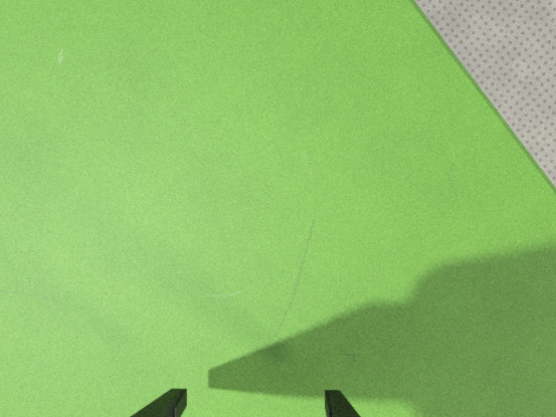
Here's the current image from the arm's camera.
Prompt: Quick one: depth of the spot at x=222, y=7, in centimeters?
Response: 15.3 cm

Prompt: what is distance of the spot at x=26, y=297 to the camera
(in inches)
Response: 6.3 in

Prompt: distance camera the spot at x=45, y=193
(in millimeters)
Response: 160 mm

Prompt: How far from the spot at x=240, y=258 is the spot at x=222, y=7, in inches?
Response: 3.1 in

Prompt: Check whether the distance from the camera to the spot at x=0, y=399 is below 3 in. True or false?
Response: false

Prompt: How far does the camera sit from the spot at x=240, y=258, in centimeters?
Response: 15.4 cm

